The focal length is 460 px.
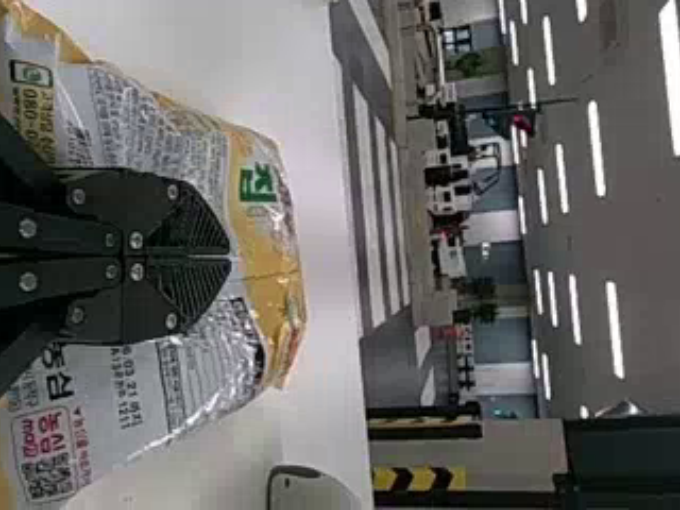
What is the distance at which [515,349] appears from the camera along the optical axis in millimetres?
13660

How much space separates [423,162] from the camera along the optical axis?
833.0 cm

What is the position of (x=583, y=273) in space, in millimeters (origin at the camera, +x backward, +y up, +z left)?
(-7197, -291, -3943)

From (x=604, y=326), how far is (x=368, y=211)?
420.9 centimetres

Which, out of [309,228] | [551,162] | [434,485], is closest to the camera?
[309,228]

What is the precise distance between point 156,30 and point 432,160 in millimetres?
9086

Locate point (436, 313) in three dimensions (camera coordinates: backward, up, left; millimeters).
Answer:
(-6620, -845, -1408)

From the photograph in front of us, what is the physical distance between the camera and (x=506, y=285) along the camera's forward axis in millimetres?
13813

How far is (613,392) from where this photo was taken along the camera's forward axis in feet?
19.794

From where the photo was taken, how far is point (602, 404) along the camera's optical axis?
6.650 metres

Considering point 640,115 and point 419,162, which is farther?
point 419,162

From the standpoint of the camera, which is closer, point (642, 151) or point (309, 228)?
point (309, 228)

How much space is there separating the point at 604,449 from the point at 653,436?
0.151 meters

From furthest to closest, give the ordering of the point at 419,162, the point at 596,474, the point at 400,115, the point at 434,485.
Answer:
the point at 419,162 > the point at 400,115 > the point at 434,485 > the point at 596,474

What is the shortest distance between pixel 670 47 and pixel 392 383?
12.717 ft

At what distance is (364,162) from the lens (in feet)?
14.171

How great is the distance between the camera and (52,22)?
0.222 metres

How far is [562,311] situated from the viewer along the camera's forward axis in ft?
29.827

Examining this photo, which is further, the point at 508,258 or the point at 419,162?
the point at 508,258

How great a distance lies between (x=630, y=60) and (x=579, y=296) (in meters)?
4.207

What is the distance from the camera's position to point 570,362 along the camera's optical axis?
8603 mm

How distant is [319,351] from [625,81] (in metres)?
5.511

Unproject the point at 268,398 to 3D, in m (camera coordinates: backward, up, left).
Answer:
(-0.388, -0.119, 0.058)
